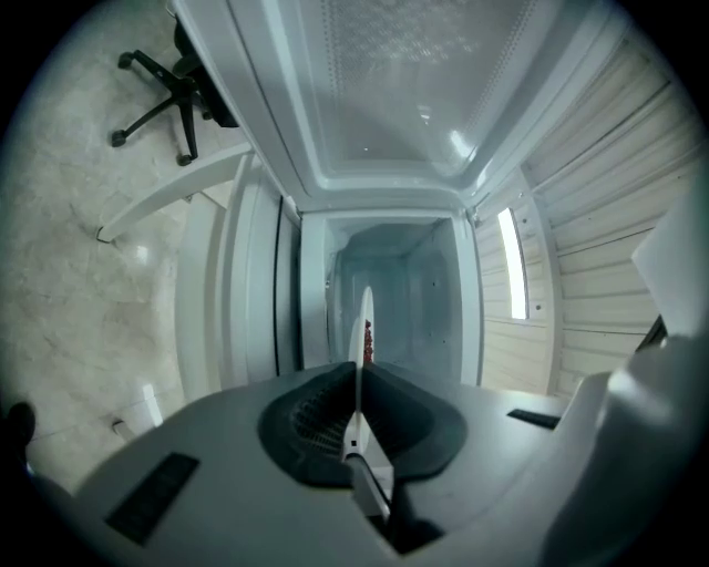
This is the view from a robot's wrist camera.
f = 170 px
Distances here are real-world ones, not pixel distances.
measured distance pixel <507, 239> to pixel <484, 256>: 953mm
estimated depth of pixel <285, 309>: 187mm
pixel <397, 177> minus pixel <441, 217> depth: -47mm
